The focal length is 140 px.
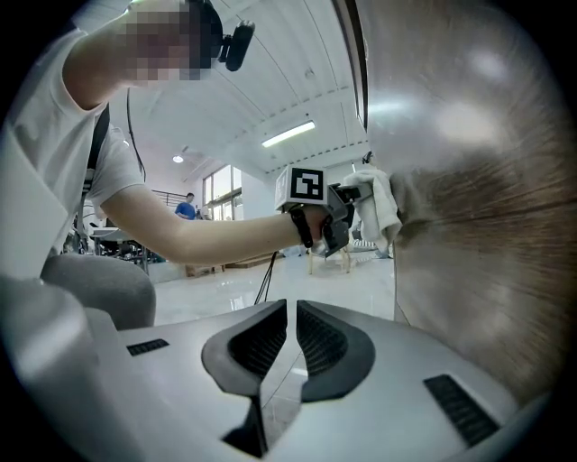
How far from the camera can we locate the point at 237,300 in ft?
3.507

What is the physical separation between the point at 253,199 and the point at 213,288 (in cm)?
444.5

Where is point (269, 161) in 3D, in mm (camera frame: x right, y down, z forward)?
(-700, -2332, 4286)

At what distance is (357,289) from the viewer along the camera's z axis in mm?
951

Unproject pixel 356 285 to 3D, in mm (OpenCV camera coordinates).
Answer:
(560, 459, 1031)

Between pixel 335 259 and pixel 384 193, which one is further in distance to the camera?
pixel 335 259

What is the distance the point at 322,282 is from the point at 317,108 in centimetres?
330.0

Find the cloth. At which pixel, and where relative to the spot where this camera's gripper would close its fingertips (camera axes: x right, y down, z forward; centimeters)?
(379, 202), offset (18.2, -10.9, 12.9)

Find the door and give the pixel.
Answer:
[478,208]

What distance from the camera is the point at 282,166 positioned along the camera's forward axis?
4723 mm

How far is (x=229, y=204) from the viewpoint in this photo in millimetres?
6638

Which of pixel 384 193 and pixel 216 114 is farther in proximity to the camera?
pixel 216 114

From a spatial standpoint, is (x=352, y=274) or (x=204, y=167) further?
(x=204, y=167)

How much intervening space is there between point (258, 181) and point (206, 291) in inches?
188.43

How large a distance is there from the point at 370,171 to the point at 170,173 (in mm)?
10354

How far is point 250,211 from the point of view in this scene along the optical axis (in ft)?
17.977

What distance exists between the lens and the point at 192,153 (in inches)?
211.72

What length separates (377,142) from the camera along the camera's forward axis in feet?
0.839

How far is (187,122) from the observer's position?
200.0 centimetres
